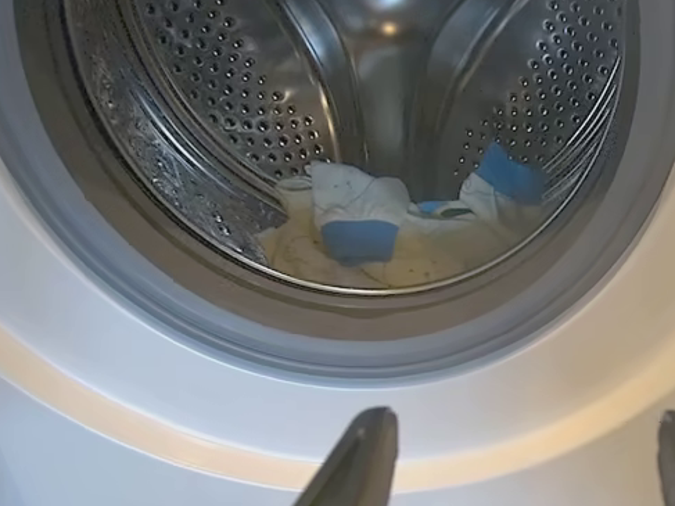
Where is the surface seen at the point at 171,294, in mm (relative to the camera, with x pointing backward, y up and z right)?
(-401, -24, -86)

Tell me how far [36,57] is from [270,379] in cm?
19.7

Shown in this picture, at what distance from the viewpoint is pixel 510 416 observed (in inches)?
16.22

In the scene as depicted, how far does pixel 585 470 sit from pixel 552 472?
0.072ft

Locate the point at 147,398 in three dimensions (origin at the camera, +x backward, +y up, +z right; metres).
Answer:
(-0.439, -0.088, -0.109)

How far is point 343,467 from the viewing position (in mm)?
92

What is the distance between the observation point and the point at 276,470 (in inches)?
17.65

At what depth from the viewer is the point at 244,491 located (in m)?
0.451

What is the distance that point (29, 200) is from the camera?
1.251 ft

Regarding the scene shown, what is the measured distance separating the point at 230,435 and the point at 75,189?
17.0 cm

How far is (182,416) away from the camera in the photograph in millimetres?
444

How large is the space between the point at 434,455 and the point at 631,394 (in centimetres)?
13.4

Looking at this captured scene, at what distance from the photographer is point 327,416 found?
43.3 cm

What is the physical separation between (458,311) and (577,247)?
0.083 m

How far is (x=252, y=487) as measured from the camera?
449 millimetres

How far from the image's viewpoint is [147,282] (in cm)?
39.9

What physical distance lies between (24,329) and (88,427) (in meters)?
0.065

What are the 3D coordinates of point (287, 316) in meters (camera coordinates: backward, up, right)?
(-0.422, -0.038, -0.028)
